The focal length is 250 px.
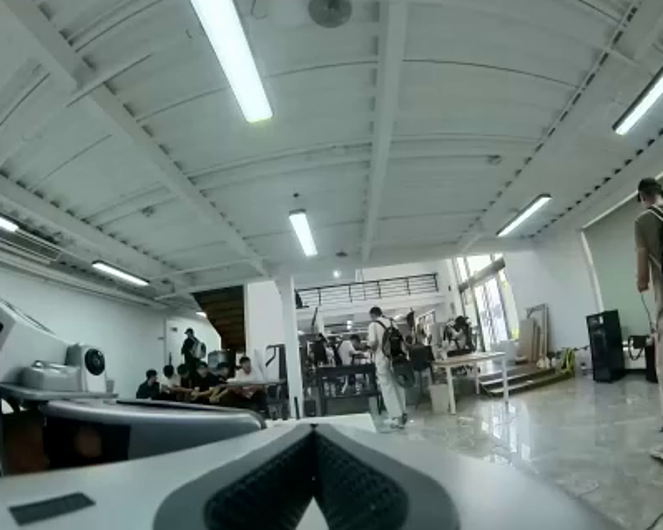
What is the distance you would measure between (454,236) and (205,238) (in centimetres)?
442.1

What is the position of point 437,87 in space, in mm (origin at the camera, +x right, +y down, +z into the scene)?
(889, -1488, 1828)

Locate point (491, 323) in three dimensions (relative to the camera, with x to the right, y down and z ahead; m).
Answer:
(4.118, 1.396, 5.791)

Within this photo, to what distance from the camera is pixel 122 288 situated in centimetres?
408.6

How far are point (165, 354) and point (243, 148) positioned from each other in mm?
5022

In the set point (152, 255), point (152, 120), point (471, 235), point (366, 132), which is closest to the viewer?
point (152, 120)

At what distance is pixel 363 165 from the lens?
105.51 inches

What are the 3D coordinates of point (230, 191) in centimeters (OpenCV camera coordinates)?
(-116.4, -87.4, 276.2)

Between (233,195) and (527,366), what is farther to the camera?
(527,366)

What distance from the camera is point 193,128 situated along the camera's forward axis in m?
1.871

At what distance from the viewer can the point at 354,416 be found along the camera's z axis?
1.855 m

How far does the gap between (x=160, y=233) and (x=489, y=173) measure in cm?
453.9

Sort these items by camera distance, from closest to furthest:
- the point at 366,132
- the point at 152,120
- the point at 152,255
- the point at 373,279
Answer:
1. the point at 152,120
2. the point at 366,132
3. the point at 152,255
4. the point at 373,279

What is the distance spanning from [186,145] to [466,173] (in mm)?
3102

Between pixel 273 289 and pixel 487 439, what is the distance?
4.275 metres

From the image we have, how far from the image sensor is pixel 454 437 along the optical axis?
2277mm

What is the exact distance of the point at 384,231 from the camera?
4.244 meters

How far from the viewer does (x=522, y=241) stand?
15.943 feet

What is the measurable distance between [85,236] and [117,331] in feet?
7.981

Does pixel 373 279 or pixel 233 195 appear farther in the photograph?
pixel 373 279

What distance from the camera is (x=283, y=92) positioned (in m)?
1.759

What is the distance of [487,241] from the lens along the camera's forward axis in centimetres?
484.1

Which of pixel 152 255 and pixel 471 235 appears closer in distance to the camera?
pixel 152 255
